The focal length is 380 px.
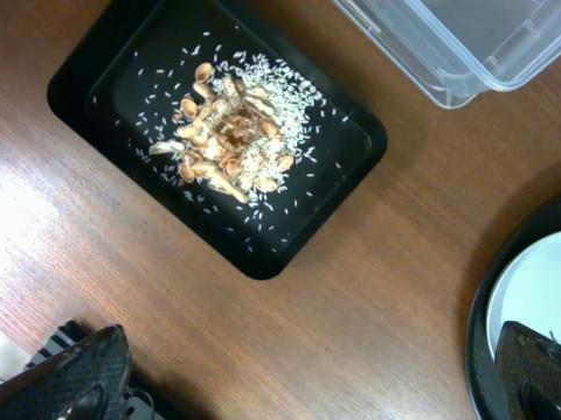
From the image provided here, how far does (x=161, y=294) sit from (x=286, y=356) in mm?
147

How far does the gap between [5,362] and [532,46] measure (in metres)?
0.619

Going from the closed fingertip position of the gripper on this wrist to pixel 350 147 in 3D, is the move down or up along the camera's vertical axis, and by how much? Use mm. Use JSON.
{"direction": "up", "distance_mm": 96}

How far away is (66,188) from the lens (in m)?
0.409

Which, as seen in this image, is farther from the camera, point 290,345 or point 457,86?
point 290,345

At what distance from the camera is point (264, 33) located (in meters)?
0.364

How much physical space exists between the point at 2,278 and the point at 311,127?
0.361m

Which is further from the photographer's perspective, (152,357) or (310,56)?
(152,357)

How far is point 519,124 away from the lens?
1.162ft

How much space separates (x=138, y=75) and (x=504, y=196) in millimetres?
384

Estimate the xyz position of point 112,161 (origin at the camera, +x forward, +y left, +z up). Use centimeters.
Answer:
(37.5, 15.8, 4.6)

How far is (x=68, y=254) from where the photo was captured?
41.6 cm

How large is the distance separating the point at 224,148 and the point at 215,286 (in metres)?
0.142

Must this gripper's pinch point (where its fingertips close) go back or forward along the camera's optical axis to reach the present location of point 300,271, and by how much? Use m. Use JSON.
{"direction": "forward", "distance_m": 0.297}

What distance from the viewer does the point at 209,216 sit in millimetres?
392

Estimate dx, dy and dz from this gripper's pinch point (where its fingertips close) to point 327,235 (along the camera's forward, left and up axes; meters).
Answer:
(0.291, -0.040, 0.008)

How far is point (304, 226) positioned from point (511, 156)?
0.219 meters

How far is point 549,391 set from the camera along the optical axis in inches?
2.79

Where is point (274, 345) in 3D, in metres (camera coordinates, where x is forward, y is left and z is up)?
(0.403, 0.006, -0.144)

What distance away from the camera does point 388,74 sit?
0.363 metres

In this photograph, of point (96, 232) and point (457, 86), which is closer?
point (457, 86)

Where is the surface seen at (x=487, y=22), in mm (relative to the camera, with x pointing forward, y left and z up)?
(347, -200, 181)

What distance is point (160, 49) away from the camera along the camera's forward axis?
0.381 meters

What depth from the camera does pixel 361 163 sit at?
0.371m

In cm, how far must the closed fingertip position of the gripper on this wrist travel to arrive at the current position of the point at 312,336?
32.0
